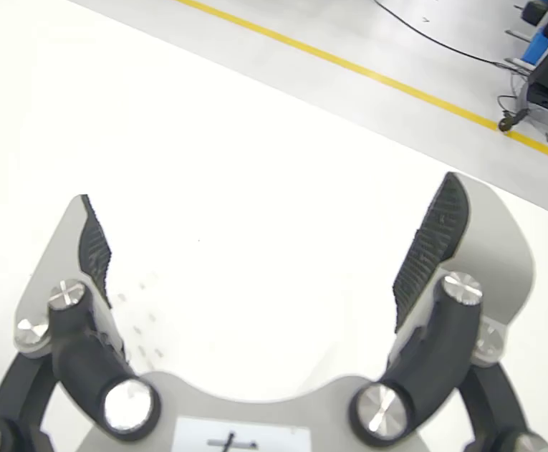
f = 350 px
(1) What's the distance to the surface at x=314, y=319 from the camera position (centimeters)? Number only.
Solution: 29.9
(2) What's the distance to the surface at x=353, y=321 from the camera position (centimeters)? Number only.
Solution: 30.5
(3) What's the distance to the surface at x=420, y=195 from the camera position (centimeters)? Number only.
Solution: 40.3
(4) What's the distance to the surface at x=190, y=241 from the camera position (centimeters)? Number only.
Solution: 31.1
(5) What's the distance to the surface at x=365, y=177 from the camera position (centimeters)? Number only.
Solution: 40.0
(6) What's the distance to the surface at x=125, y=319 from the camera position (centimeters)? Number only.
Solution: 26.5
